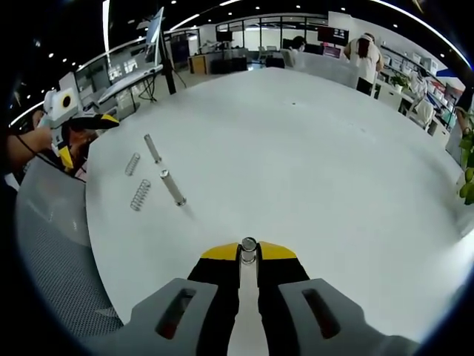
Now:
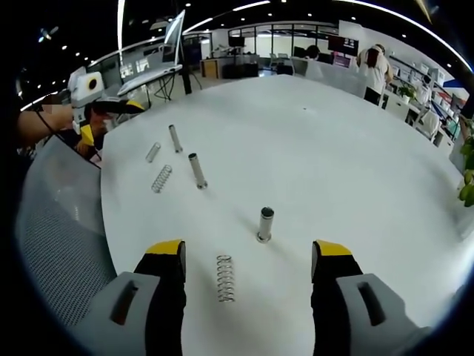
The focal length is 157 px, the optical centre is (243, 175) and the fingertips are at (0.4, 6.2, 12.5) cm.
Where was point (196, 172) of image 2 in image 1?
[172, 189]
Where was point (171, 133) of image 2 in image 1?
[147, 143]
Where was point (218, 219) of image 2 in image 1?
[197, 238]
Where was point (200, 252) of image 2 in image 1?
[178, 268]
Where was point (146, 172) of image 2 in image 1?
[126, 187]
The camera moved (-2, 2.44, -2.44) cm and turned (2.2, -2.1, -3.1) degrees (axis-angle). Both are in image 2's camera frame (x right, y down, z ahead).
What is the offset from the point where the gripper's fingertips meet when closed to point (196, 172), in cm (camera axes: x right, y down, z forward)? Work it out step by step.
Match in image 1: (172, 189)
Lens distortion: too large to triangulate
Estimated depth: about 20.8 cm
Right of the camera: about -6.4 cm
Down from the camera: about -0.4 cm
Offset = (right, down, depth) - fingertips = (-6.4, -0.4, 20.8) - (0.4, 6.2, 12.5) = (-6.8, -6.6, 8.3) cm
Between the fingers? no
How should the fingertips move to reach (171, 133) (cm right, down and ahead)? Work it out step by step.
Match in image 1: (147, 143)
Lens distortion: too large to triangulate
Estimated depth: about 26.6 cm
Right of the camera: about -13.6 cm
Down from the camera: about -8.0 cm
Offset = (right, down, depth) - fingertips = (-13.6, -8.0, 26.6) - (0.4, 6.2, 12.5) = (-14.0, -14.2, 14.1) cm
Between the fingers? no
